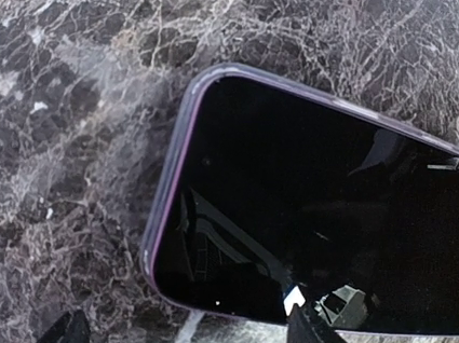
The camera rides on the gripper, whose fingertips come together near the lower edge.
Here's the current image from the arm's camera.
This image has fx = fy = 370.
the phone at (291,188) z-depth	10.6 cm
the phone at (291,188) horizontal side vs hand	right
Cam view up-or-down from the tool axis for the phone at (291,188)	up
